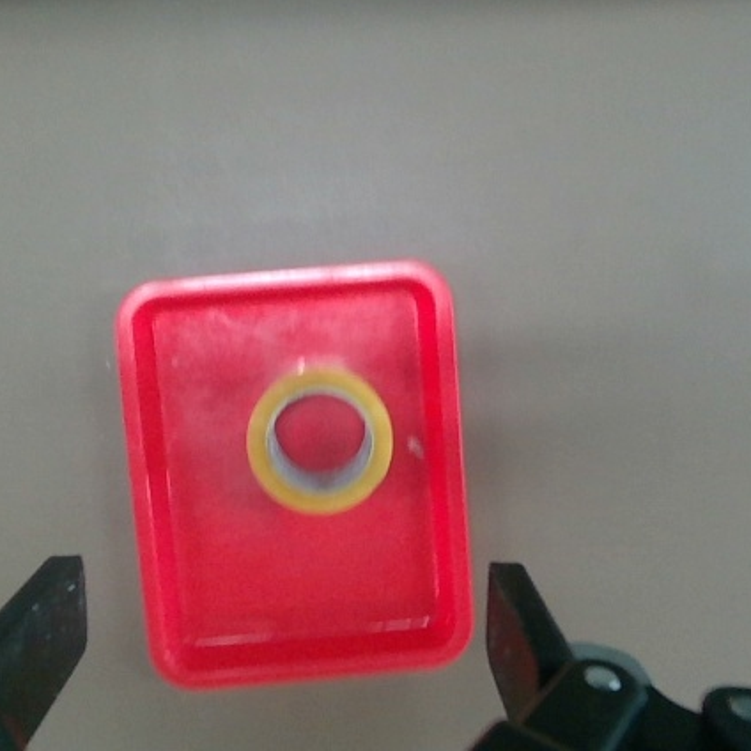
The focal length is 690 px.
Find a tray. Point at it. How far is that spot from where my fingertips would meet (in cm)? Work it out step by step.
Where the fingertips would meet: at (292, 578), depth ≈ 16.4 cm
Tray: at (192, 592), depth ≈ 58.0 cm
Ahead = object depth - fingertip depth = 58.0 - 16.4 = 41.6 cm
Right of the fingertips ≈ -11.3 cm
Down from the fingertips ≈ 16.4 cm
Straight-line distance = sqrt(ahead^2 + right^2 + down^2) = sqrt(41.6^2 + (-11.3)^2 + 16.4^2) = 46.1 cm
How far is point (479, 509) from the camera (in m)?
0.584
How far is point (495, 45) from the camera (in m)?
0.558
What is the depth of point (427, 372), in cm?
56.5
